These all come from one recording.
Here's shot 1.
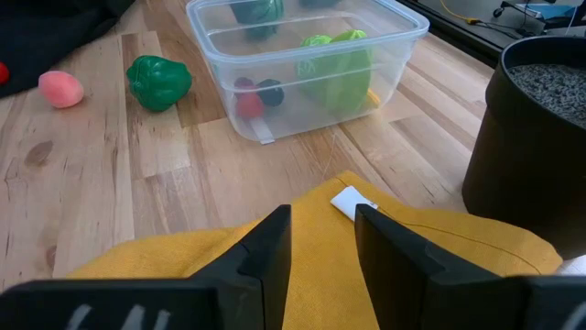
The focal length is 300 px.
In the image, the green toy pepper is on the left.
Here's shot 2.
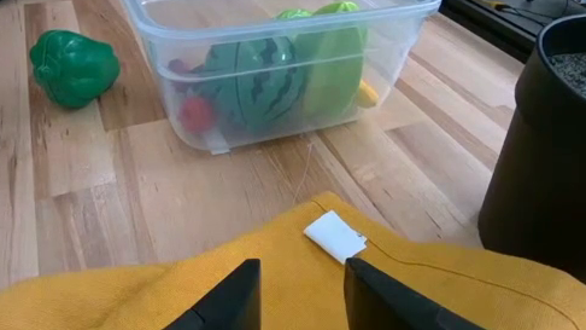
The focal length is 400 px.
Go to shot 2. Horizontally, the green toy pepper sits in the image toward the left.
